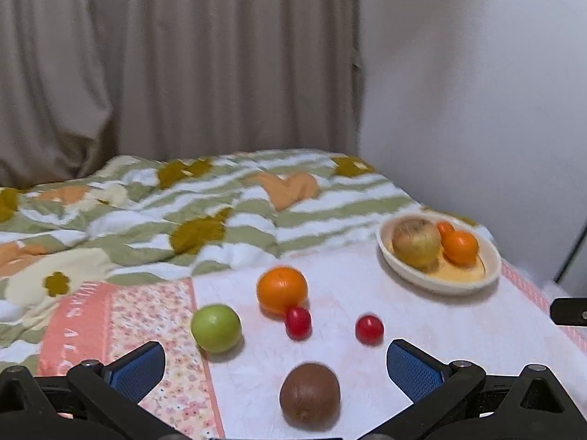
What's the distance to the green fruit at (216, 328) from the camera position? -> ~33.0 centimetres.
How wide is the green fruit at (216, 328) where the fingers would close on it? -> ~5.1 centimetres.
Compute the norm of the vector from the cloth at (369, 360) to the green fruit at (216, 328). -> ~16.1 centimetres.
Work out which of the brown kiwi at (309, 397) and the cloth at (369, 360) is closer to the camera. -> The brown kiwi.
